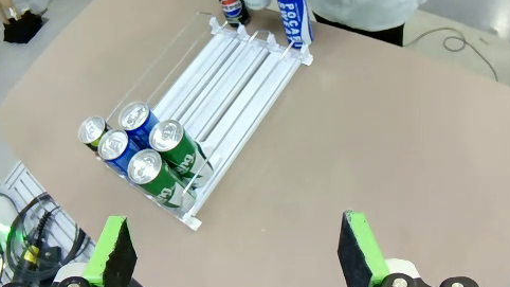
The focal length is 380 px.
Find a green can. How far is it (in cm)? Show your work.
Location: (149, 171)
Edges: (150, 193), (173, 170)
Span in pixels = √((173 - 150)² + (193 - 170)²) = 33 px
Physical span ≈ 4.5 cm
Distance = focal length · physical span / span in pixels = 380 · 4.5 / 33 = 51.8 cm
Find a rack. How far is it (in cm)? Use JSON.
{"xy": [224, 75], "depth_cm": 74.2}
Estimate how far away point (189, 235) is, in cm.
58.0
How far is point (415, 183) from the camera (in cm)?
53.1
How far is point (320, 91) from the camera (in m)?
0.671
